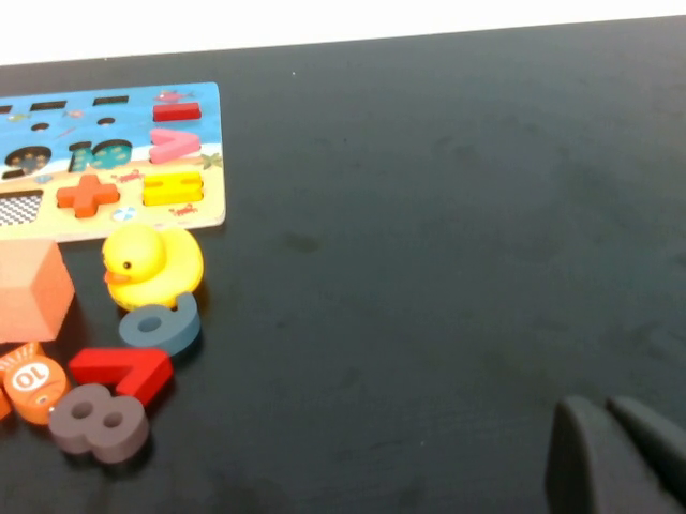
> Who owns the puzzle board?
I can't tell who owns it from the photo.
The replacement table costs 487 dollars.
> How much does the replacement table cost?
487 dollars
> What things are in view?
Puzzle board, rubber duck, orange block, number pieces, small orange toy, dark gripper tips
> what is distance of pixel <18, 65> to the camera
I'd estimate 0.518 m.
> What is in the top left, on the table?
A colorful puzzle board
